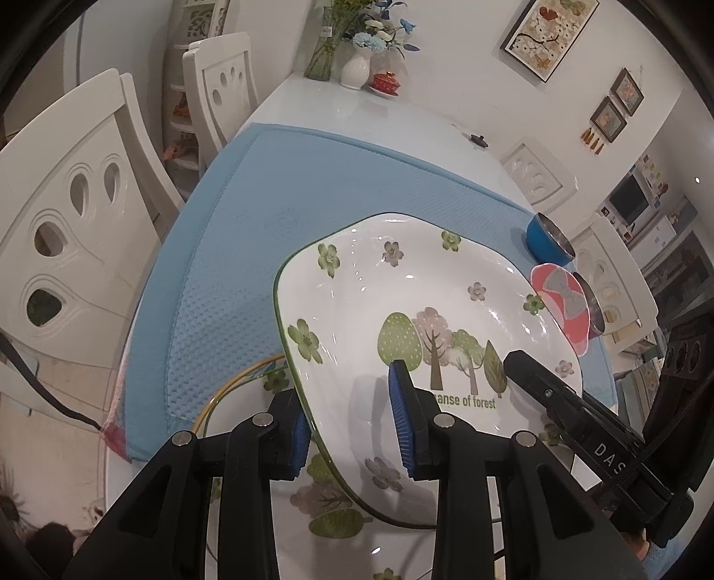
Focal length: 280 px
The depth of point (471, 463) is 0.057m.
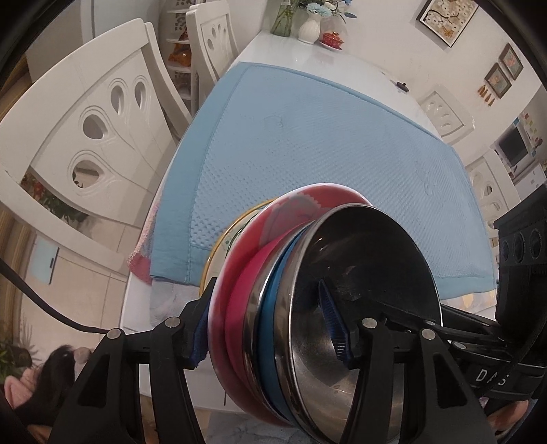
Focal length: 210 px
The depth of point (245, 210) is 0.204m.
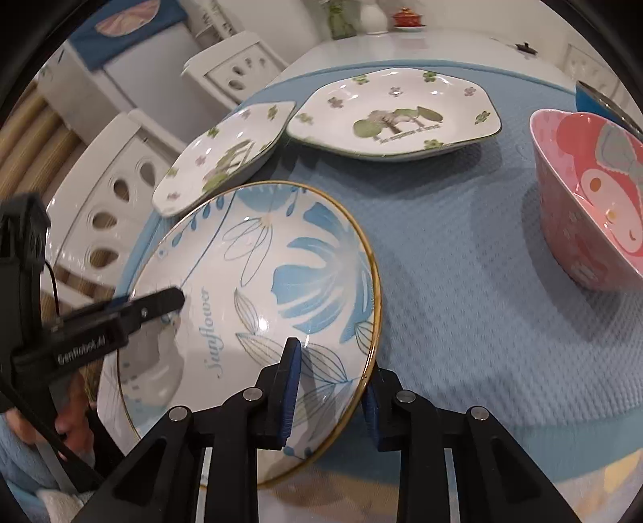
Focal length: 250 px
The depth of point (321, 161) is 0.189m.
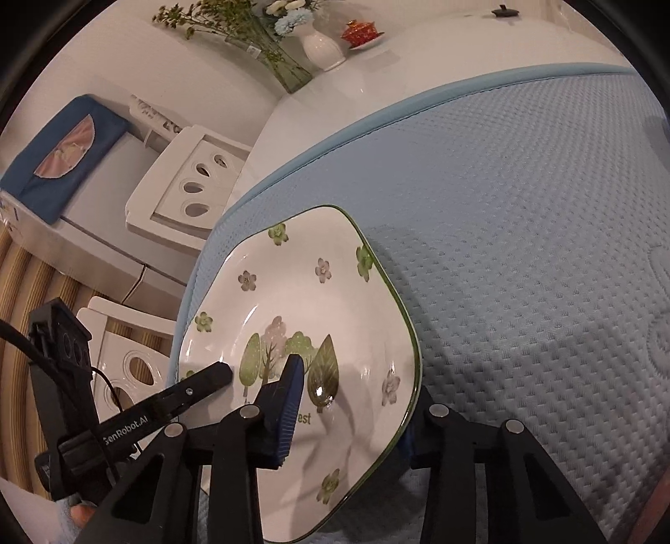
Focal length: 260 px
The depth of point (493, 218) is 0.108m.
